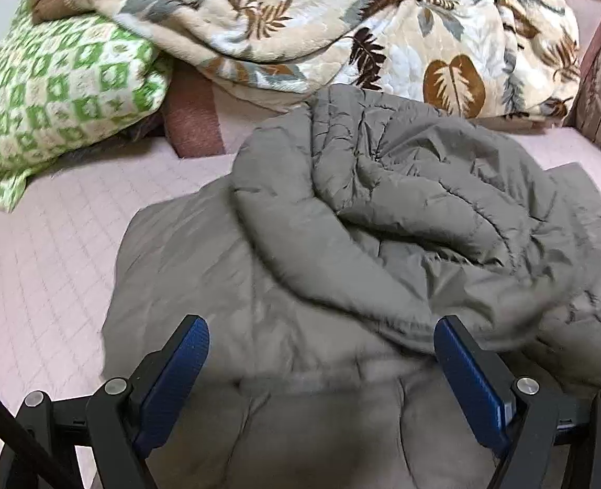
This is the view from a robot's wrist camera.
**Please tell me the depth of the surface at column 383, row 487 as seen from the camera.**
Around 132 millimeters

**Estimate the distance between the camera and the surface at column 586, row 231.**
Around 198 millimeters

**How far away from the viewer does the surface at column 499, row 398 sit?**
Around 63 millimeters

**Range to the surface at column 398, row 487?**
Around 131 millimeters

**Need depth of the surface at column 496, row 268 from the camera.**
Around 165 millimeters

